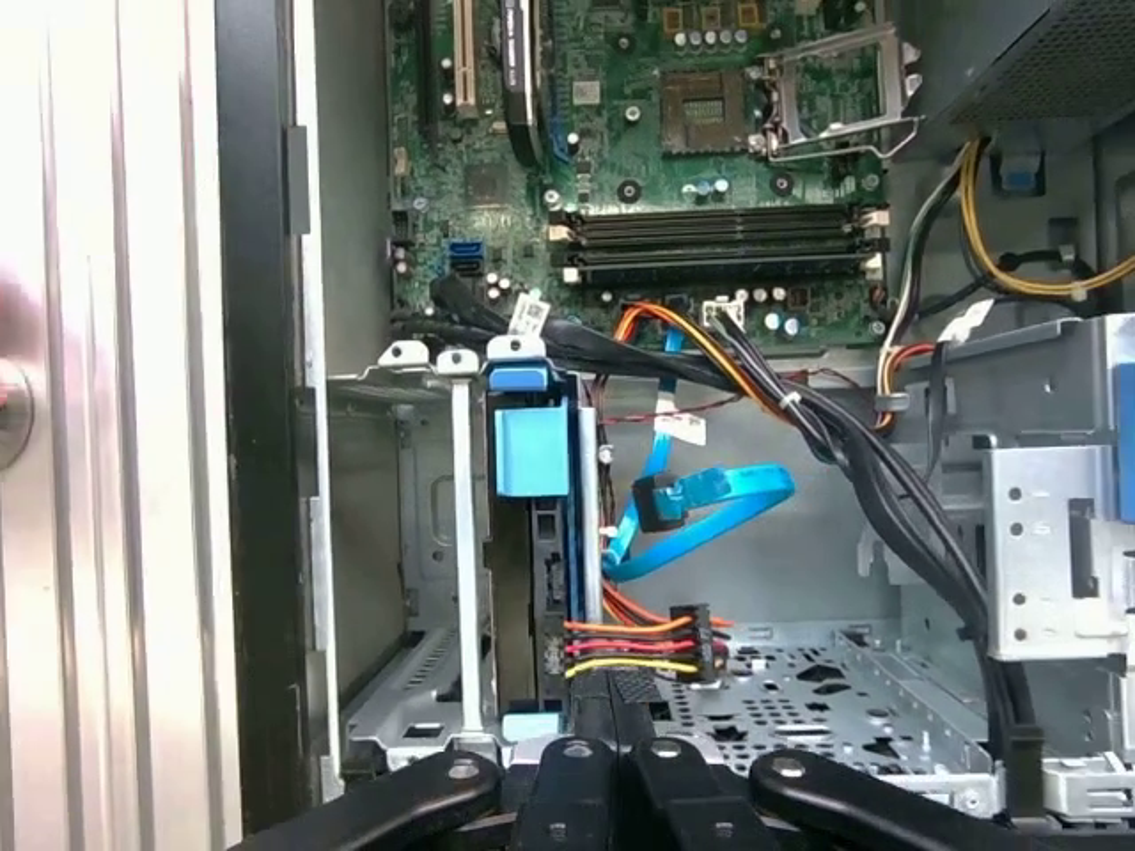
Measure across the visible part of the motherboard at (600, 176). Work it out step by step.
Actual span ≈ 24.2 cm
Opposite edges: (392, 176), (884, 176)
Span in the image = 884 - 392 = 492 px
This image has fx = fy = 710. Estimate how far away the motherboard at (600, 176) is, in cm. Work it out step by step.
Depth = focal length × actual span / span in the image = 710 × 24.2 / 492 = 34.9 cm
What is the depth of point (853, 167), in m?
0.340
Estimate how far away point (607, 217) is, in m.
0.341
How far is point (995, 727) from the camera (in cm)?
21.9
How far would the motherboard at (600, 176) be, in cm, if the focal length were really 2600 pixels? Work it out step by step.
Depth = focal length × actual span / span in the image = 2600 × 24.2 / 492 = 127.9 cm
